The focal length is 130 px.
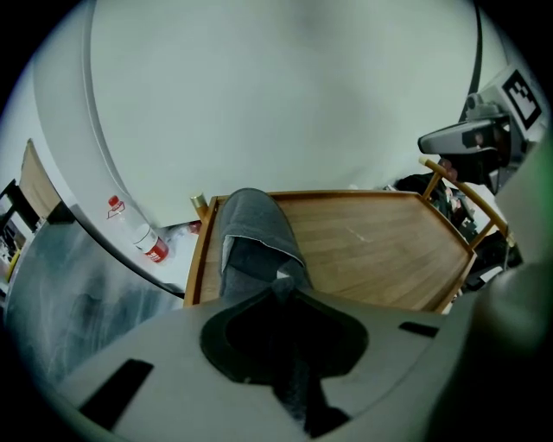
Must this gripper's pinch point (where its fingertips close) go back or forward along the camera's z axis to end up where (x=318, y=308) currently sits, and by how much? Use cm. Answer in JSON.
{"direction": "back", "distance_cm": 4.0}

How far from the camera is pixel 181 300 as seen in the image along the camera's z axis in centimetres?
49.9

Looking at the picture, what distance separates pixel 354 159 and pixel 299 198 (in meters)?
0.353

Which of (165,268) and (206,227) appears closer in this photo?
(206,227)

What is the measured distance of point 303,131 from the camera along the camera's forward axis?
0.328 m

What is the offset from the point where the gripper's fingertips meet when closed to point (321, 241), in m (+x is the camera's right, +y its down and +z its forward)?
(0.062, -0.021, 0.091)

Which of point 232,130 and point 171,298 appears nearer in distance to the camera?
point 232,130

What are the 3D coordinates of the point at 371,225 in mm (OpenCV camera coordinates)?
(186, 9, 228)

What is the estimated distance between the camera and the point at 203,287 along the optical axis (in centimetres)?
13.7

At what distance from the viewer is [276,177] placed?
1.353ft

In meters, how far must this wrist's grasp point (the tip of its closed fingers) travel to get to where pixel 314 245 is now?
0.099

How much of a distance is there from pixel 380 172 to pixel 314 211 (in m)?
0.534

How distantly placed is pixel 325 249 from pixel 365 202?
7.37 inches

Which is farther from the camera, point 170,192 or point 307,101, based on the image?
point 170,192

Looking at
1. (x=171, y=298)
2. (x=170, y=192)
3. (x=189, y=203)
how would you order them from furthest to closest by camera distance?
1. (x=171, y=298)
2. (x=189, y=203)
3. (x=170, y=192)

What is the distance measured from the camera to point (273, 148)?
1.134 feet

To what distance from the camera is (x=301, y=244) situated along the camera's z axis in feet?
0.640

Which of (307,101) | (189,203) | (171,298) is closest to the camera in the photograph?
(307,101)

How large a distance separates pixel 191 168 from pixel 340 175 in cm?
51.3

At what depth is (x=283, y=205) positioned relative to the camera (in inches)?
9.84

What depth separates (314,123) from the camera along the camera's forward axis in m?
0.316

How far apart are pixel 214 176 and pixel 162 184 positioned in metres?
0.169

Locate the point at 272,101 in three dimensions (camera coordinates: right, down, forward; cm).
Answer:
(-1.3, -29.9, 25.5)

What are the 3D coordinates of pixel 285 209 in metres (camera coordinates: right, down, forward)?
(0.014, -0.023, 0.244)

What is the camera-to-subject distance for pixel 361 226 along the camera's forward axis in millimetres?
226

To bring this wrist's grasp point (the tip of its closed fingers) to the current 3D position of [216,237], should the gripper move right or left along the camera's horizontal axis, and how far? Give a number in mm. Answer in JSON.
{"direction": "left", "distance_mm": 103}

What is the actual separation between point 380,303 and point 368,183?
1.899 feet
